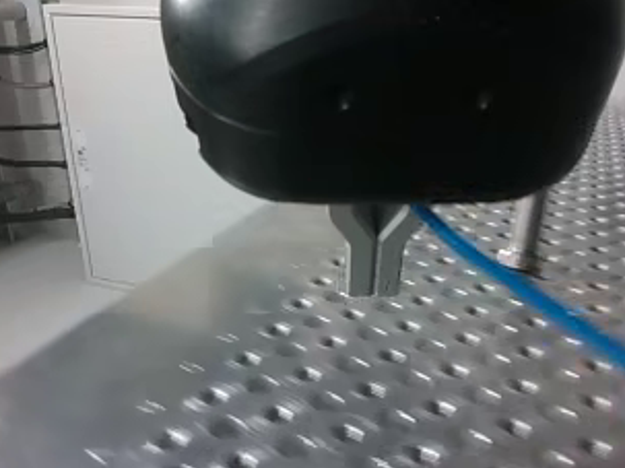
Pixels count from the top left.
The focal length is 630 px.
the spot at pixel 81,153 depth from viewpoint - 61.6 in
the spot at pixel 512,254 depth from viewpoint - 10.1 in
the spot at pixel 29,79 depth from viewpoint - 71.3 in
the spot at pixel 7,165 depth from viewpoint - 74.2 in
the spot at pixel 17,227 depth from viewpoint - 77.7 in
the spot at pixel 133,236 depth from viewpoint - 63.0 in
